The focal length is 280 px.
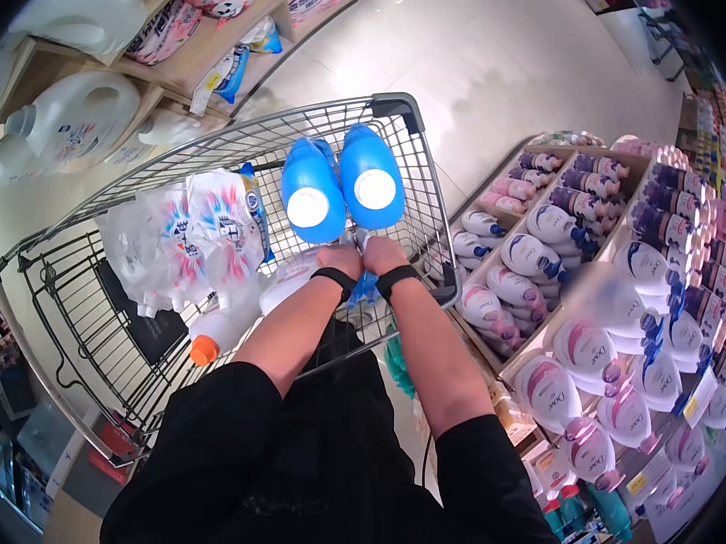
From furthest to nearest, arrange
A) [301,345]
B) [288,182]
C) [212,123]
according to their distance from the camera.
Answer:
1. [212,123]
2. [288,182]
3. [301,345]

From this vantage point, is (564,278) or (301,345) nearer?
(301,345)

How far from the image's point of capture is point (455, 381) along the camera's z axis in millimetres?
273

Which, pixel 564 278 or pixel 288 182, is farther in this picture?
pixel 564 278

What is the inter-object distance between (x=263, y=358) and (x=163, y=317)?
457mm

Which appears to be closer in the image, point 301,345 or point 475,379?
point 475,379

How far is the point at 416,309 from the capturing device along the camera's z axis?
0.348 meters

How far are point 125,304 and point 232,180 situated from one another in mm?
368

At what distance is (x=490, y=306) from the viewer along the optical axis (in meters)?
0.722

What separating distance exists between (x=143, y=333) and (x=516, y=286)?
967 mm

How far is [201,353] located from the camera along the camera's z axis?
0.459 m

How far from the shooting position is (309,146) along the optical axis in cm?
43.9

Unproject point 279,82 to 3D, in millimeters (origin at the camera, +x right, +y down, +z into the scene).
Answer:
(-347, -827, 965)

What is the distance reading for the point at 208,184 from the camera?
463mm

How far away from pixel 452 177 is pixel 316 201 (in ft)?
3.193

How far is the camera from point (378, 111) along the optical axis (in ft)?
1.186

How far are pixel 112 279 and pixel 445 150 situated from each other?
4.260 ft

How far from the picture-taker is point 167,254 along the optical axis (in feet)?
1.508

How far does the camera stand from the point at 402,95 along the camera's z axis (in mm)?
338

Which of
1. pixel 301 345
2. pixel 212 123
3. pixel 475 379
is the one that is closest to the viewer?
pixel 475 379

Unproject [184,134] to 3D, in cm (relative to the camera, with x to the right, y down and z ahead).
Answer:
(-57.8, -46.1, 69.5)

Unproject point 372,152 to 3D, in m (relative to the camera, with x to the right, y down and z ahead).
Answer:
(0.017, -0.192, 0.419)

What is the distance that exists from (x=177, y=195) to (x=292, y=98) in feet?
2.514
